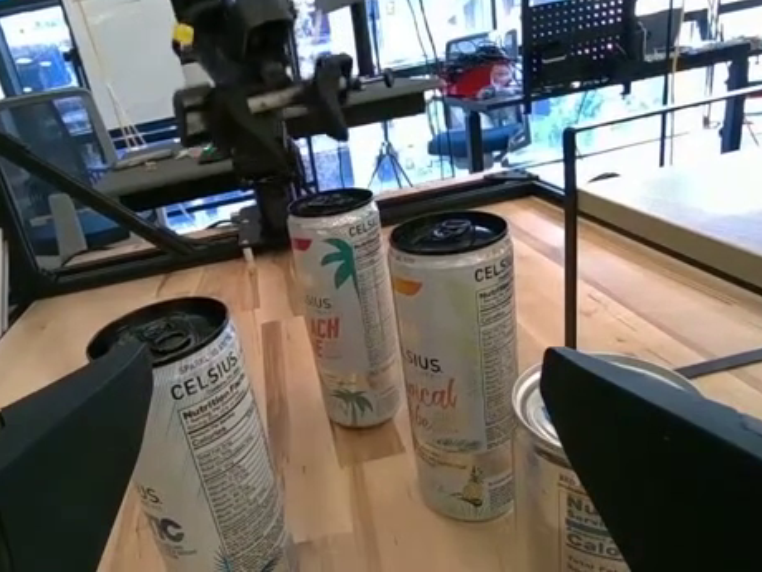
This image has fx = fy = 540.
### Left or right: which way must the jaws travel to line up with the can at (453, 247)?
right

